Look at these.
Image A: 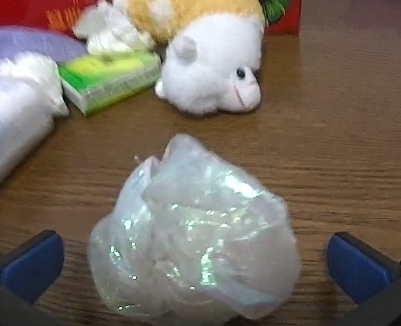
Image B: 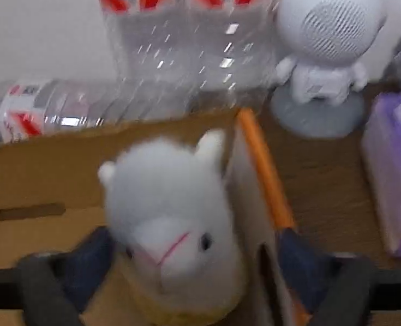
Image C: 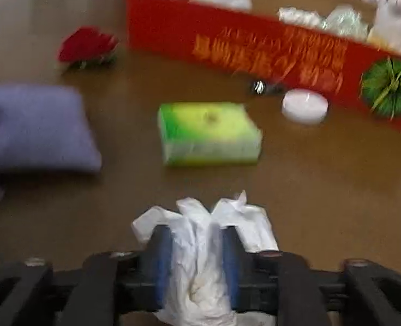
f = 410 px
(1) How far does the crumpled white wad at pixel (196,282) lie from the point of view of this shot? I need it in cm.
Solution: Close to 13 cm.
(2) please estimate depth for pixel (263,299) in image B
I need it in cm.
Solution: 20 cm from the camera.
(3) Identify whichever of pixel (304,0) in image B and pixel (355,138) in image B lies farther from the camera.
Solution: That's pixel (355,138) in image B.
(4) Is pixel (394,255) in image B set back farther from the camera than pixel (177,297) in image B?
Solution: Yep.
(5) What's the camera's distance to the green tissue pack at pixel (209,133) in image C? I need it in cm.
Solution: Its depth is about 27 cm.
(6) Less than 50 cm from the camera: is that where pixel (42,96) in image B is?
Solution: Yep.
